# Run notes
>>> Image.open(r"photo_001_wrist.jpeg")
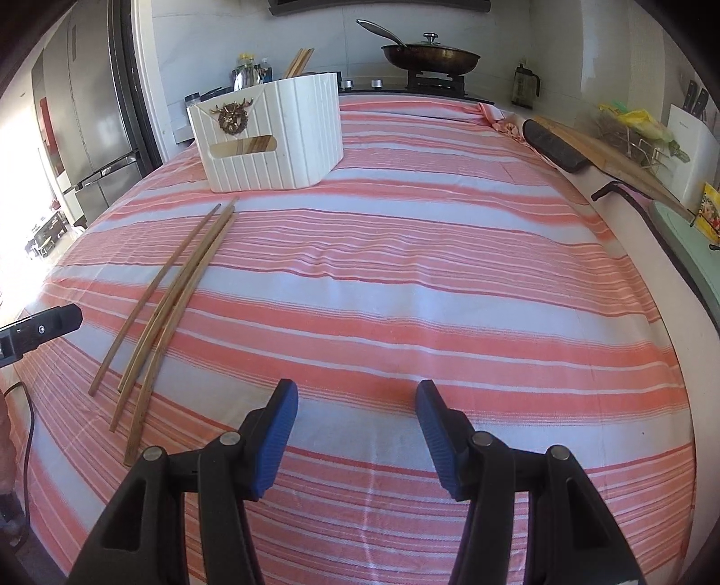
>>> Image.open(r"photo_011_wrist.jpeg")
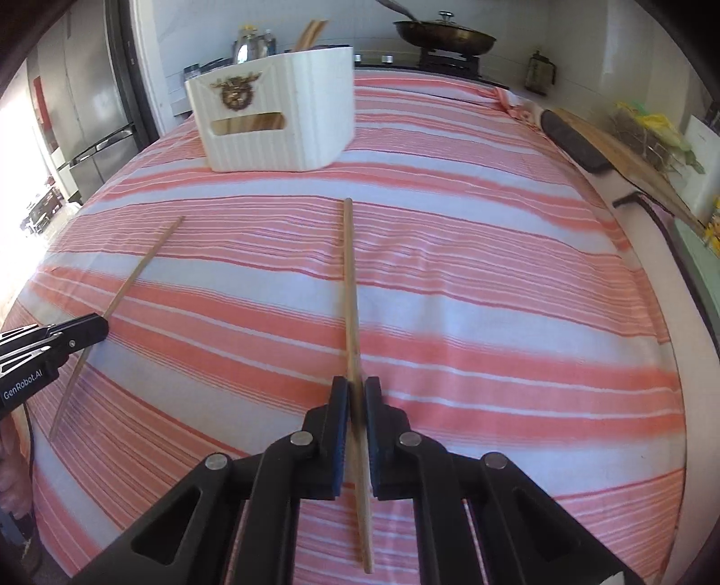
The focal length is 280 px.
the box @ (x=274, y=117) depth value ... 7.8 inches.
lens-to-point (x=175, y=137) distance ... 16.1 inches.
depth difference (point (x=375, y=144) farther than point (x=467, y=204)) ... 2.7 inches.
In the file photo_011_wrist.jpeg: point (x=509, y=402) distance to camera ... 4.7 inches.
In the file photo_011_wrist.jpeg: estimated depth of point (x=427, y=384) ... 5.0 inches.
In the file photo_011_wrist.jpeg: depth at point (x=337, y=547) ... 3.3 inches.
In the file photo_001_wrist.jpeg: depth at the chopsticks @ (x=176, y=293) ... 7.0 inches.
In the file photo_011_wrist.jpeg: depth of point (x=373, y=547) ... 3.3 inches.
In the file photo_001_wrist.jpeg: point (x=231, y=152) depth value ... 9.7 inches.
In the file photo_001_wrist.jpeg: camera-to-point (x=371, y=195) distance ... 9.7 inches.
